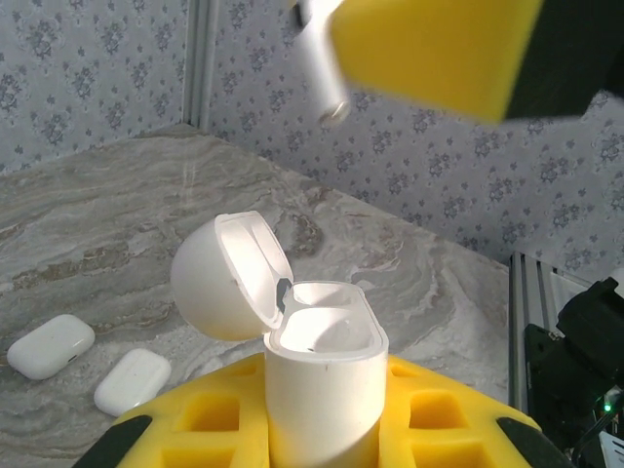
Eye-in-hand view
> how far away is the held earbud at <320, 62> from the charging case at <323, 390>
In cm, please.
6.1 cm
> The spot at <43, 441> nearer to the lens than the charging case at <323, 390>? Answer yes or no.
no
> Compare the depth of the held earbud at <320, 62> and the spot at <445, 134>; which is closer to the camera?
the held earbud at <320, 62>
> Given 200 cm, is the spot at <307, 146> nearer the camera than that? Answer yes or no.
yes
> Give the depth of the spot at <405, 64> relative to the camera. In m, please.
0.078 m
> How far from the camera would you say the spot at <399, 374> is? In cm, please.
7.8 cm
